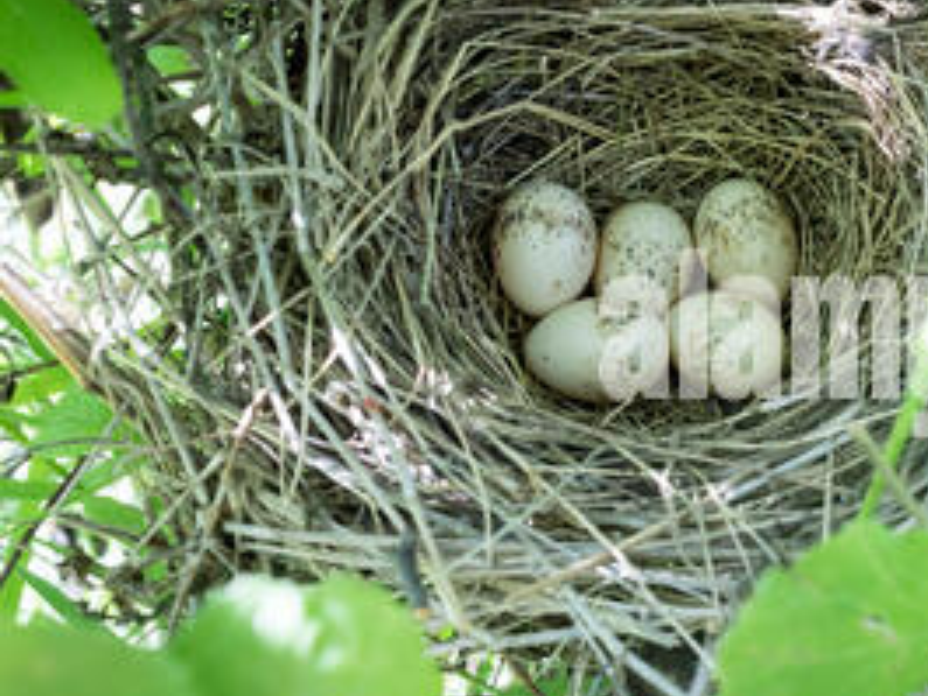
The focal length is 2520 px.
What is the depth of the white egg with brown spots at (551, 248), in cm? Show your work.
Opposite edges: (539, 180), (539, 317)
Real span ≈ 2.3 cm
Apparent span = 317 - 180 = 137 px
Depth = focal length · real span / apparent span = 2520 · 2.3 / 137 = 42.3 cm
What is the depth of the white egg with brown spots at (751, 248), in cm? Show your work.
Opposite edges: (743, 178), (743, 287)
Real span ≈ 1.9 cm
Apparent span = 287 - 178 = 109 px
Depth = focal length · real span / apparent span = 2520 · 1.9 / 109 = 43.9 cm
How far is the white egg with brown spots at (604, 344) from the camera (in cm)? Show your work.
Opposite edges: (522, 350), (668, 350)
Real span ≈ 2.4 cm
Apparent span = 668 - 522 = 146 px
Depth = focal length · real span / apparent span = 2520 · 2.4 / 146 = 41.4 cm
